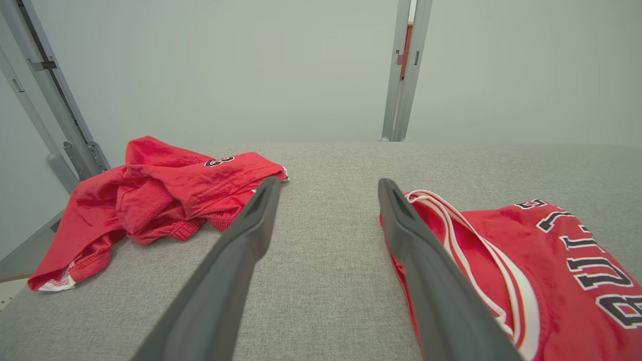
Q: Find the distance between point (113, 211) and the camera.
(A) 64mm
(B) 273mm
(C) 31mm
(D) 132mm
A: (B) 273mm
Q: Find the distance between point (581, 131) and the camera.
(A) 1249mm
(B) 461mm
(C) 759mm
A: (C) 759mm
Q: Find the distance between point (517, 194) and the camera.
(A) 201mm
(B) 329mm
(C) 537mm
(D) 877mm
A: (B) 329mm
Q: Find the distance between point (337, 55) and the camera.
(A) 392mm
(B) 662mm
(C) 232mm
(D) 138mm
A: (B) 662mm
Q: Find the distance between point (278, 304) and the camera.
(A) 373mm
(B) 642mm
(C) 126mm
(D) 217mm
A: (D) 217mm
Q: Find the distance between point (211, 283) and the camera.
(A) 62mm
(B) 39mm
(C) 99mm
(D) 24mm
A: (A) 62mm
Q: the depth at point (485, 289)?
(A) 188mm
(B) 388mm
A: (A) 188mm
